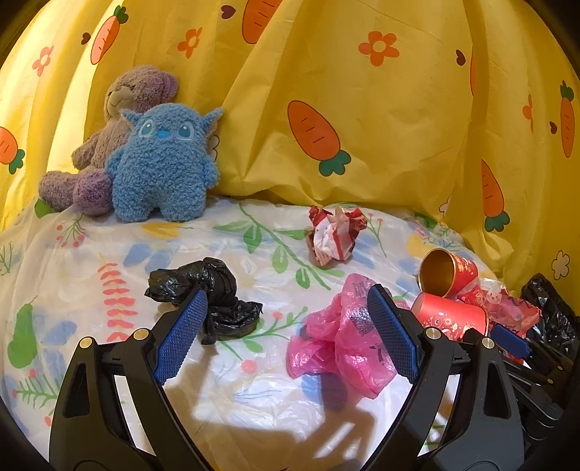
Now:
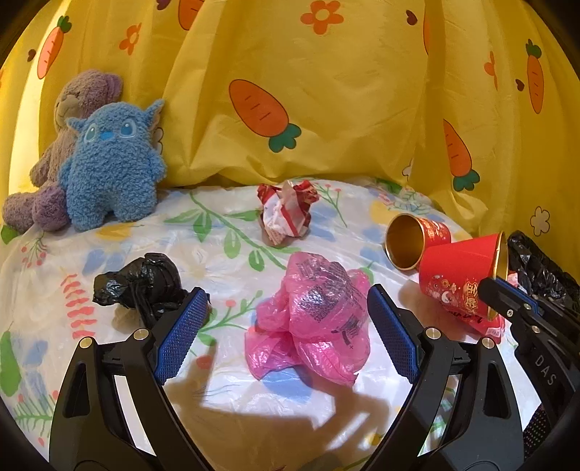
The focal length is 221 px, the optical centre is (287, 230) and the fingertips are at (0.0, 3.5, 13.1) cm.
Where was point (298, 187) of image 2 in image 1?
[350, 214]
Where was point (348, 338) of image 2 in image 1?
[382, 356]
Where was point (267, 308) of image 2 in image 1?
[317, 318]
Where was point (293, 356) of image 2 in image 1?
[329, 364]
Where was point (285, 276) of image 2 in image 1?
[340, 293]
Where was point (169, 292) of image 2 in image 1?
[225, 298]
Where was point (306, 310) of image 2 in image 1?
[354, 323]
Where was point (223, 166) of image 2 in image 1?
[276, 183]
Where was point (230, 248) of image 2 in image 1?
[278, 263]
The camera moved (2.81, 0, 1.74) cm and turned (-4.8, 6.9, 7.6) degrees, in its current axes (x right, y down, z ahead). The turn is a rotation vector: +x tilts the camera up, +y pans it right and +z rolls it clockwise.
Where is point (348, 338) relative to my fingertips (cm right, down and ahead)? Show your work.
In image 1: (382, 356)
Lens distortion: too large to triangulate
Estimated depth ≈ 12.4 cm
Right of the camera ≈ 3.9 cm
Down from the camera ≈ 6.8 cm
Offset = (right, down, depth) - fingertips = (3.9, 6.8, 12.4) - (0.0, 3.5, 13.1) = (3.9, 3.3, -0.7) cm
Between the fingers? no
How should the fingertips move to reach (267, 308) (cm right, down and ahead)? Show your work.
In image 1: (317, 318)
Lens distortion: too large to triangulate
Estimated depth ≈ 15.1 cm
Right of the camera ≈ -1.4 cm
Down from the camera ≈ 5.6 cm
Offset = (right, down, depth) - fingertips = (-1.4, 5.6, 15.1) - (0.0, 3.5, 13.1) = (-1.4, 2.1, 2.0) cm
Between the fingers? no
